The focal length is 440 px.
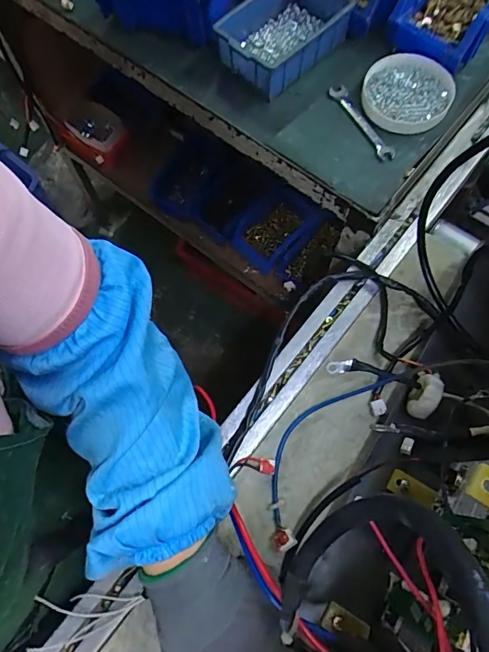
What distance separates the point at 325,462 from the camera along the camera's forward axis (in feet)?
1.40

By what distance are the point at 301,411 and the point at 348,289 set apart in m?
0.15

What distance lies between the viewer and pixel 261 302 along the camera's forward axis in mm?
1145

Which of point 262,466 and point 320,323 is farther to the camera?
point 320,323

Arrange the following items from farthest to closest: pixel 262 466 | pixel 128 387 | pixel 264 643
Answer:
1. pixel 262 466
2. pixel 264 643
3. pixel 128 387

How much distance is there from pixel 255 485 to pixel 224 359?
842 millimetres

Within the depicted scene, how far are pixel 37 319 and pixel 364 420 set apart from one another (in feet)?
1.05

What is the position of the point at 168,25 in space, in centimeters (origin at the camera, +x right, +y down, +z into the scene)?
(-9.6, -37.7, 55.4)

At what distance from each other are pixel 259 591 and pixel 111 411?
171 mm

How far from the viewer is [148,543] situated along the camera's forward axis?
286mm

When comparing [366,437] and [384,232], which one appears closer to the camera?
[366,437]

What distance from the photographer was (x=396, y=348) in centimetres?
46.7

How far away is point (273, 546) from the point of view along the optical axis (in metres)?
0.40

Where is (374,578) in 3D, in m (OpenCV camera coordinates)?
(0.109, 0.213, 0.372)

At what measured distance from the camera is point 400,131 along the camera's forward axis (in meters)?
0.54

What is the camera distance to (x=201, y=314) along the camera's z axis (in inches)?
49.21

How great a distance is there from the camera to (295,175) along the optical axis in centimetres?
52.9

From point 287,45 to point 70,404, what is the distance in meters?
0.54

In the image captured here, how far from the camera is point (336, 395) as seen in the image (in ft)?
1.46

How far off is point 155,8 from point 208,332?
82.8 cm

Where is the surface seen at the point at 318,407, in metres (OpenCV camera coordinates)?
(0.074, 0.082, 0.446)

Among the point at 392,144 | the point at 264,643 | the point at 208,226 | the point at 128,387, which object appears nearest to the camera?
the point at 128,387

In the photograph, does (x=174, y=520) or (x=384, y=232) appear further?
(x=384, y=232)
